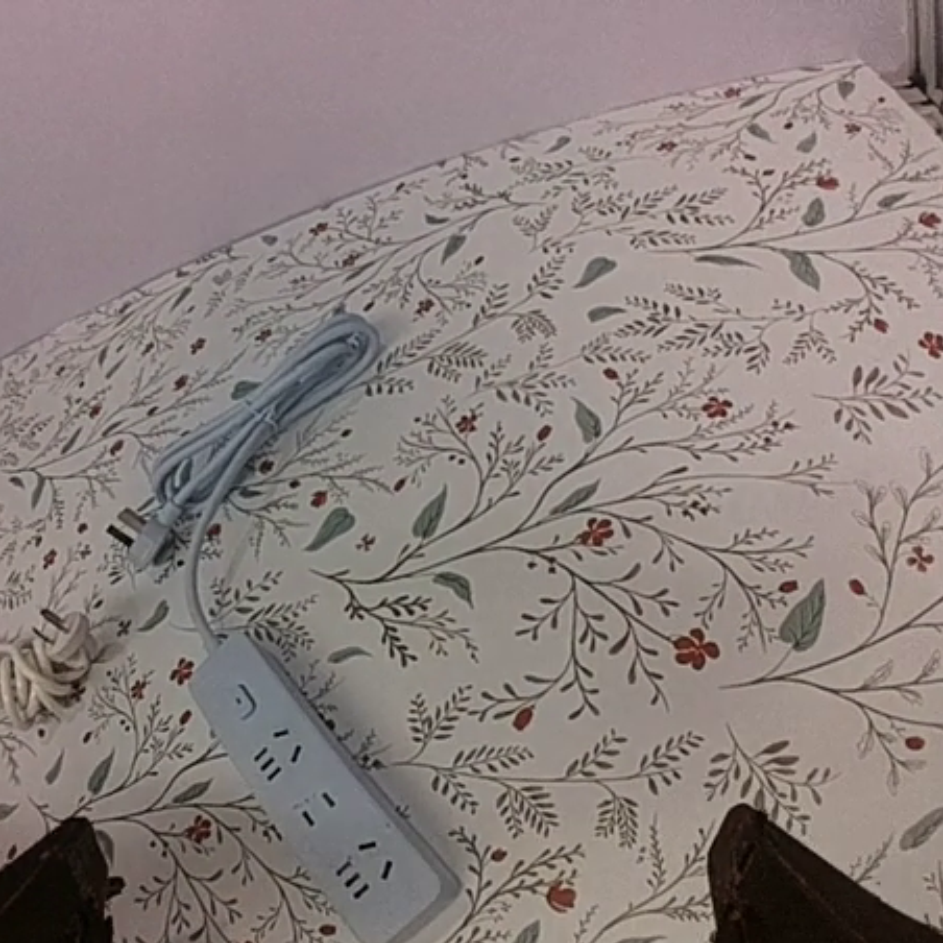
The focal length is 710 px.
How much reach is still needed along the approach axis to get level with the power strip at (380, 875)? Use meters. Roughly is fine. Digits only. 0.11
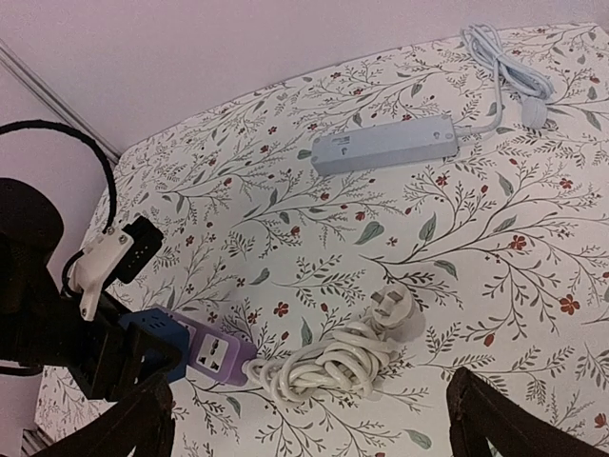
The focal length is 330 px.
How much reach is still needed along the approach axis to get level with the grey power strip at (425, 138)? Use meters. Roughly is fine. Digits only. 0.27
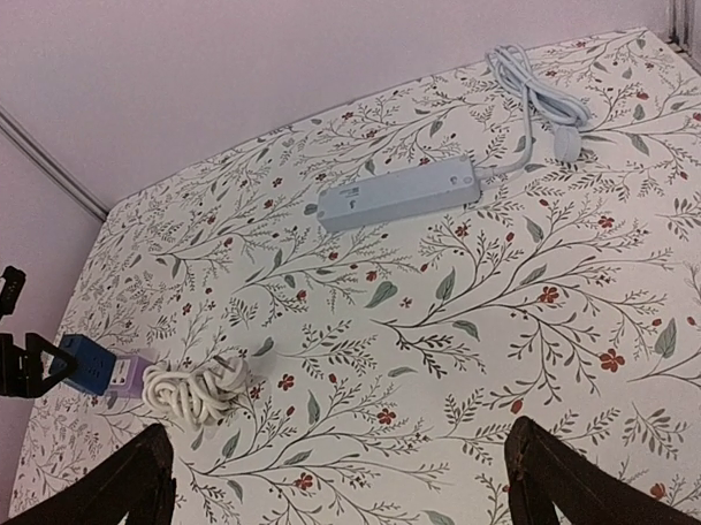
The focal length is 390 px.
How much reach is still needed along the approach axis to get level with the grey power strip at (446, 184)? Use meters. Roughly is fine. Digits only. 0.29
